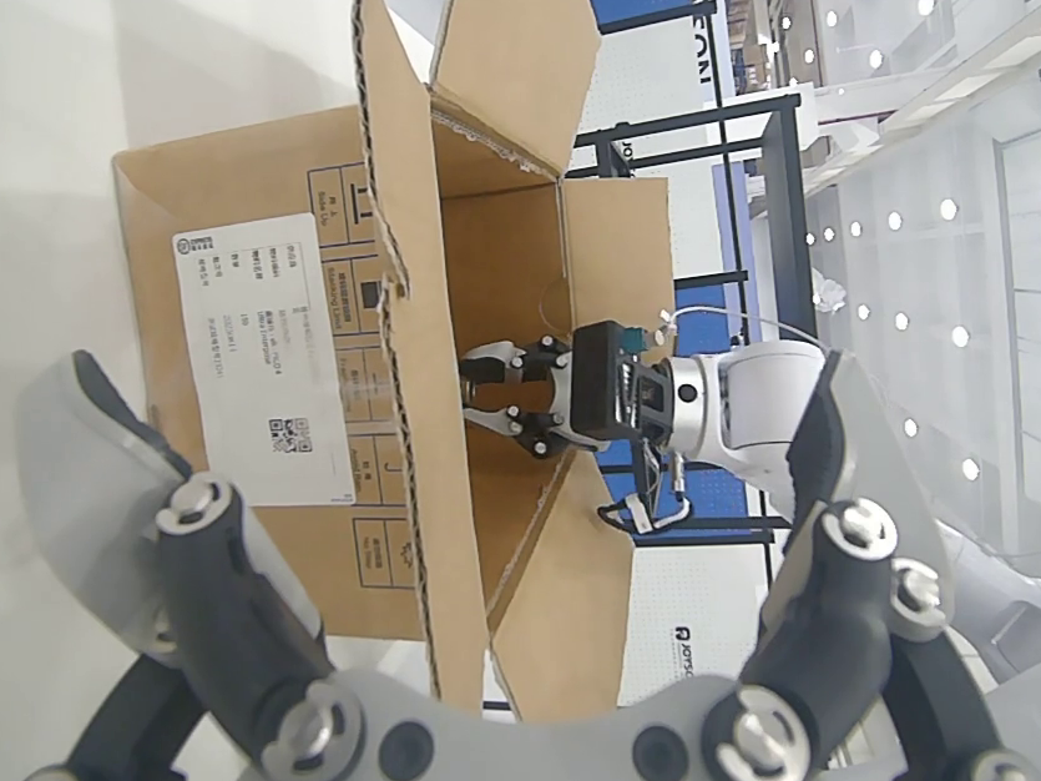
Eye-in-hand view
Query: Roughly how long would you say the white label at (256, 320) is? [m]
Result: around 0.129 m
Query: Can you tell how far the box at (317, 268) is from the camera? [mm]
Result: Approximately 255 mm.
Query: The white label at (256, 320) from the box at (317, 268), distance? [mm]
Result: It's about 39 mm.
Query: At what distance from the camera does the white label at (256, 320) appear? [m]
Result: Roughly 0.265 m.
